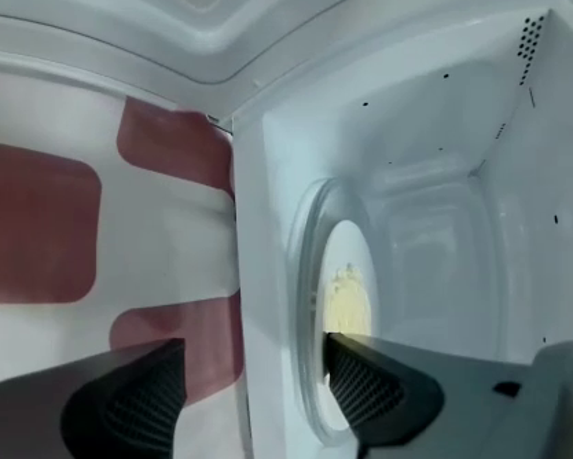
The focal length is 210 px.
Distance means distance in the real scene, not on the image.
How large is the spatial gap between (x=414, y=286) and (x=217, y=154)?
316 mm

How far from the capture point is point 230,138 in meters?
0.156

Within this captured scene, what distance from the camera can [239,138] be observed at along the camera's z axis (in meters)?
0.132

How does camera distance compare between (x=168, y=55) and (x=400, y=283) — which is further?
(x=400, y=283)

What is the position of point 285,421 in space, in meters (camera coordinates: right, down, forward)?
(0.003, 0.110, 0.094)

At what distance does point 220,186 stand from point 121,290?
9.4 cm

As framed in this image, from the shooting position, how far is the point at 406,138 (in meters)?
0.196

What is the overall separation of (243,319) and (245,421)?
0.295 ft

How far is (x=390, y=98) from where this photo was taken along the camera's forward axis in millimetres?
131

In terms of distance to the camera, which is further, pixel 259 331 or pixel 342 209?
pixel 342 209

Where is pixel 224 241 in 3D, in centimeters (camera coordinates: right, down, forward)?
(-4.2, 0.8, 13.7)

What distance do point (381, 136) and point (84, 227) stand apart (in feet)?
0.791

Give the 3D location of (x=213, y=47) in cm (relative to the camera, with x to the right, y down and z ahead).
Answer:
(-3.2, -8.9, 7.8)

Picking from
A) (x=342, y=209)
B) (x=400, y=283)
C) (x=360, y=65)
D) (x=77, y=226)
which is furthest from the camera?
(x=400, y=283)

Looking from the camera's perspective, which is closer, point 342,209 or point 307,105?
point 307,105

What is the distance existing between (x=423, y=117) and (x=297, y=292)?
17.9 centimetres

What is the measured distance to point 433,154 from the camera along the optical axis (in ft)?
0.748

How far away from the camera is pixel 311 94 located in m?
0.111

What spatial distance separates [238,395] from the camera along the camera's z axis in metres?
0.121

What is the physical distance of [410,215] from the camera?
302 millimetres

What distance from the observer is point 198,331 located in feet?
0.359

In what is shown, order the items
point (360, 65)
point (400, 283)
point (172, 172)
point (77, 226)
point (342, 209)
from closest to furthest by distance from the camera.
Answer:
point (77, 226), point (360, 65), point (172, 172), point (342, 209), point (400, 283)
